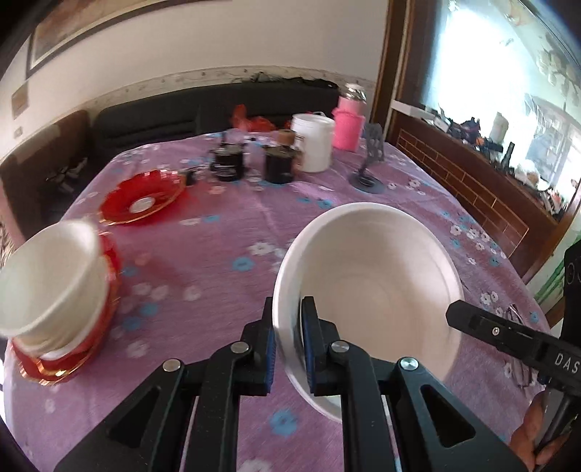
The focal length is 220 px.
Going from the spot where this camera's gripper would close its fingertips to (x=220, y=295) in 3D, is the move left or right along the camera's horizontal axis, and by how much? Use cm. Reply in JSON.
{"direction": "left", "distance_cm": 7.1}

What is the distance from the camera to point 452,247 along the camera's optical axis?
0.310 m

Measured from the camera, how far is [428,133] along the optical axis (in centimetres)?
92.6

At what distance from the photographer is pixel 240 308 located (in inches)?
8.29

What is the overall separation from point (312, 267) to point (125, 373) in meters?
0.198

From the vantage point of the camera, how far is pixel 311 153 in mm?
401

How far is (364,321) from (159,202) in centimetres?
34.9

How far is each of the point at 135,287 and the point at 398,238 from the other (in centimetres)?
26.7

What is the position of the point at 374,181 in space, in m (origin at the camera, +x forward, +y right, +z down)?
(0.434, 0.179, -0.133)

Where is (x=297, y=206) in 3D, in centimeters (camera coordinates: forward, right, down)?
(33.7, 1.1, -5.8)

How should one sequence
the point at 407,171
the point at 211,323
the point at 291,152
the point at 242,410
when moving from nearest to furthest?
the point at 242,410
the point at 211,323
the point at 291,152
the point at 407,171

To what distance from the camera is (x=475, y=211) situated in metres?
0.745

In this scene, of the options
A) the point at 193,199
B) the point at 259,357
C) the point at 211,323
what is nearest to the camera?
the point at 259,357

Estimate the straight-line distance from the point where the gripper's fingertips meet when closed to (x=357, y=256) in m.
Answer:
0.057

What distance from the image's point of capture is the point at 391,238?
0.485 ft

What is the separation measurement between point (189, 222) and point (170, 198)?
5.6cm

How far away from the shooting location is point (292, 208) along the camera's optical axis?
1.091 ft

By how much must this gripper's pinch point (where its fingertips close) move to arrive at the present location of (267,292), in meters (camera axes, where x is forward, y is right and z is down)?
(0.096, -0.023, 0.014)

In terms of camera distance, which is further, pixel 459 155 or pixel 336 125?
pixel 459 155

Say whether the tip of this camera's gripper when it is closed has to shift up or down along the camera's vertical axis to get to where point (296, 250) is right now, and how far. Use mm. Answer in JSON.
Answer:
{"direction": "up", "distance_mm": 32}

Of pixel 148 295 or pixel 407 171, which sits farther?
pixel 407 171

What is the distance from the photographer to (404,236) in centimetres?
14.6

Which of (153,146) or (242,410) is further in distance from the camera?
(153,146)

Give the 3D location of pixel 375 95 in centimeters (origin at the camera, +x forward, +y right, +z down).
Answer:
(129.6, 63.5, -110.7)

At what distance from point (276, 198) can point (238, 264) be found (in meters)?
0.143

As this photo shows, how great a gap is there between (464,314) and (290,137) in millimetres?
352

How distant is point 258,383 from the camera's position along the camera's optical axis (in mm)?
63
